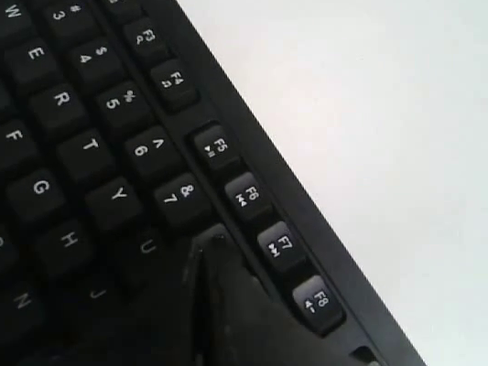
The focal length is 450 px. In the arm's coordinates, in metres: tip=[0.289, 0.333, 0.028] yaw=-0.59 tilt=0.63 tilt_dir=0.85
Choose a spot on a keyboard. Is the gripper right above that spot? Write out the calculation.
Keyboard: at (80, 135)
Going straight down, the gripper lands at: (194, 294)
Error right in the picture ≈ -0.037 m
Error up in the picture ≈ 0.048 m
Picture right, in the arm's axes = (cos(yaw), sin(yaw)) = (cos(-0.59), sin(-0.59)) = (0.831, -0.556)
Picture up, in the arm's axes = (-sin(yaw), cos(yaw)) = (0.556, 0.831)
Move = error right · picture right + error up · picture up = -0.037 · (0.831, -0.556) + 0.048 · (0.556, 0.831) = (-0.004, 0.060) m
Goal = tip + move = (0.289, 0.333) + (-0.004, 0.060) = (0.285, 0.393) m
Length of the move = √((-0.004)² + 0.060²) = 0.060 m
Lined up (within 0.02 m)? 0.060 ≥ 0.02, so no
